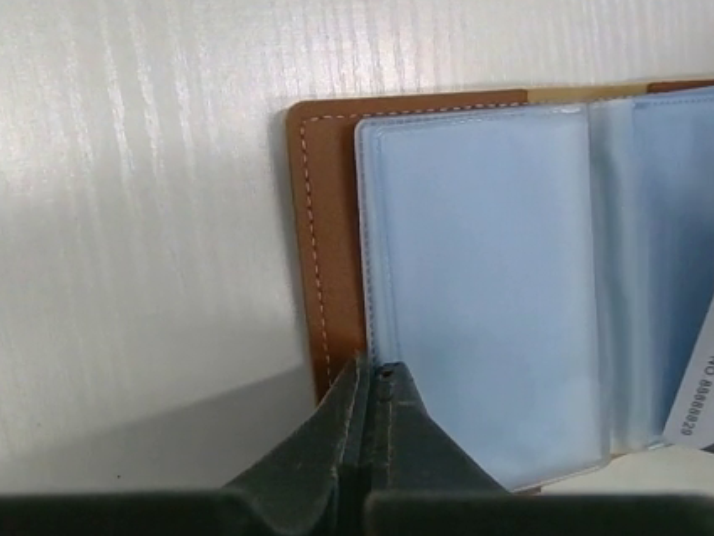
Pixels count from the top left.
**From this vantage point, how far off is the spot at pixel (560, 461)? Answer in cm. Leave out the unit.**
16.5

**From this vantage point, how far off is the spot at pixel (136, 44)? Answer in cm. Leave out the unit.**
13.2

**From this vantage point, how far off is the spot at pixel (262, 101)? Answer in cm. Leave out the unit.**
14.2

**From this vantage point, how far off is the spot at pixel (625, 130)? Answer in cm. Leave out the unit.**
16.0

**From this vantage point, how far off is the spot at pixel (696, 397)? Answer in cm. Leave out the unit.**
16.4

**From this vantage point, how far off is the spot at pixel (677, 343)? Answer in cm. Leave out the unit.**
17.1

